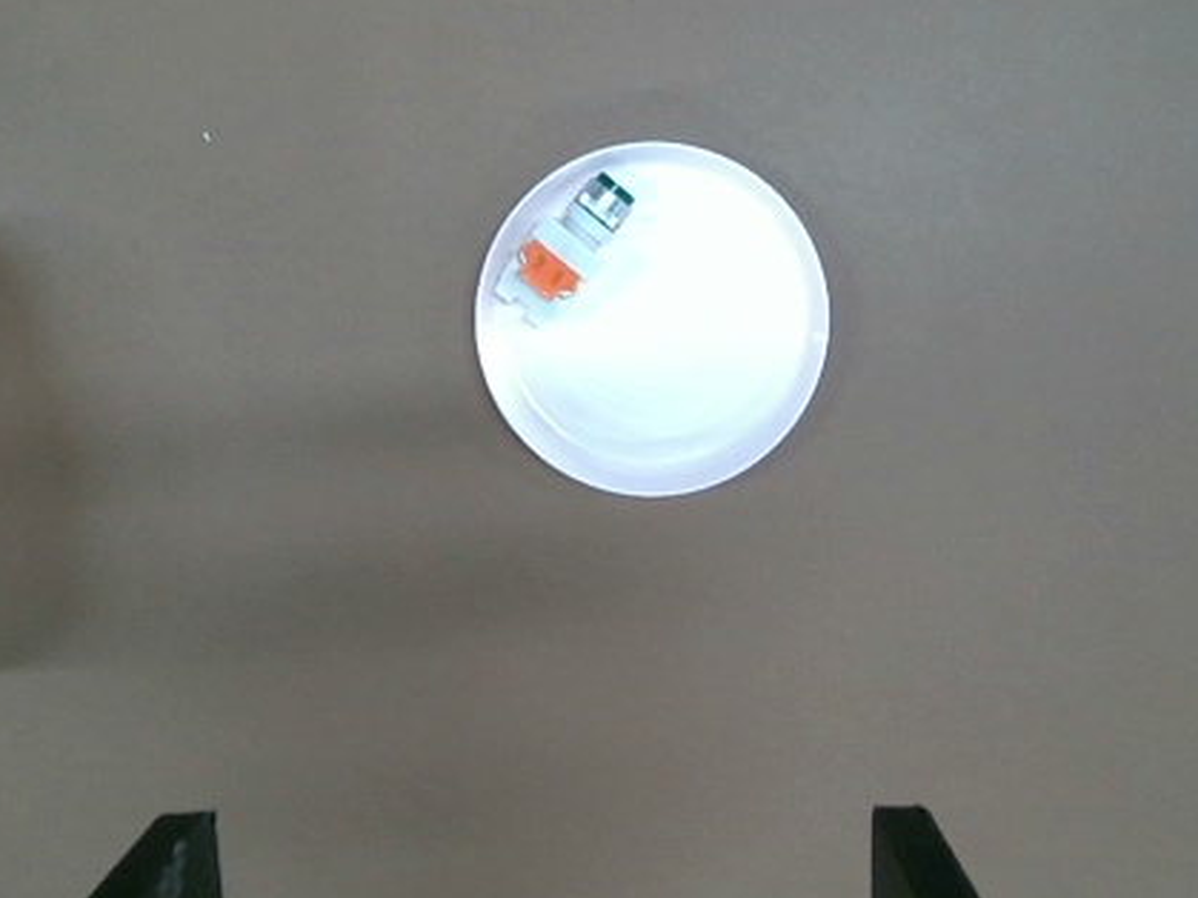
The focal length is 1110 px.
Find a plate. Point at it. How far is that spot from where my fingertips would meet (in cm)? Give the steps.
Where the fingertips would meet: at (546, 830), depth ~ 16.4 cm
Plate: at (679, 364), depth ~ 59.6 cm
Forward = object depth - fingertip depth = 59.6 - 16.4 = 43.2 cm
Right of the fingertips ~ 4.3 cm
Down from the fingertips ~ -9.3 cm
Total distance = sqrt(forward**2 + right**2 + down**2) = sqrt(43.2**2 + 4.3**2 + (-9.3)**2) = 44.4 cm
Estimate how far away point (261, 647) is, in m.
0.629
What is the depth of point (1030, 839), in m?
0.629
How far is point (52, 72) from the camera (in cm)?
58.6
